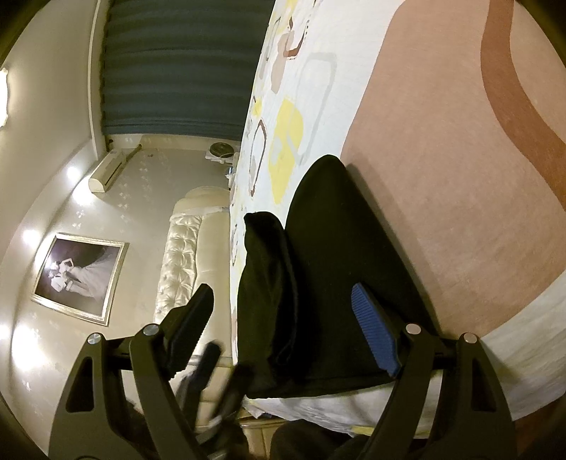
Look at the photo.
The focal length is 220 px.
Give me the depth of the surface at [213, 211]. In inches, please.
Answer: ~73.5 in.
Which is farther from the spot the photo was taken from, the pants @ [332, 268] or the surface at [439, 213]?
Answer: The pants @ [332, 268].
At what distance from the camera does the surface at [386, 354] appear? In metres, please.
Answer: ~0.065 m.
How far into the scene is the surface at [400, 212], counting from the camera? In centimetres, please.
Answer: ~11.9 cm.
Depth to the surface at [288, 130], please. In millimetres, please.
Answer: ~370 mm.
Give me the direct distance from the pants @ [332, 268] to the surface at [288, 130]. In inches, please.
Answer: ~12.2 in.
